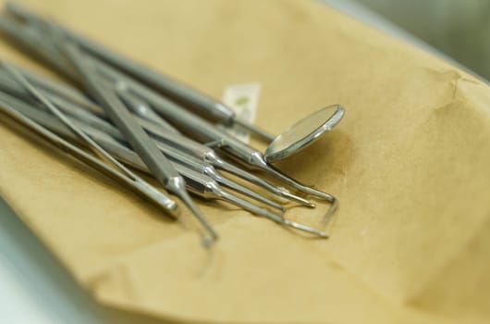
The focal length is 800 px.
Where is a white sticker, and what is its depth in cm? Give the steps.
Position in the image: (241, 106)
Edges: (238, 138), (245, 83)
Span in pixels = √((245 − 238)² + (138 − 83)²) = 55 px
Physical span ≈ 1.7 cm
Distance = focal length × physical span ÷ span in pixels = 800 × 1.7 ÷ 55 = 24.7 cm
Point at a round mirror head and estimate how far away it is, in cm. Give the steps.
Position in the image: (304, 132)
Edges: (265, 158), (342, 107)
Span in pixels = √((342 − 265)² + (158 − 107)²) = 92 px
Physical span ≈ 2.4 cm
Distance = focal length × physical span ÷ span in pixels = 800 × 2.4 ÷ 92 = 20.9 cm
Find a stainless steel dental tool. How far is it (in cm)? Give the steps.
Position in the image: (207, 130)
Edges: (92, 60), (335, 206)
Span in pixels = √((335 − 92)² + (206 − 60)²) = 283 px
Physical span ≈ 8.1 cm
Distance = focal length × physical span ÷ span in pixels = 800 × 8.1 ÷ 283 = 22.9 cm
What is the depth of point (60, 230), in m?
0.192
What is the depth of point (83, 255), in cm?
18.6
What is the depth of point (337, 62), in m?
0.236
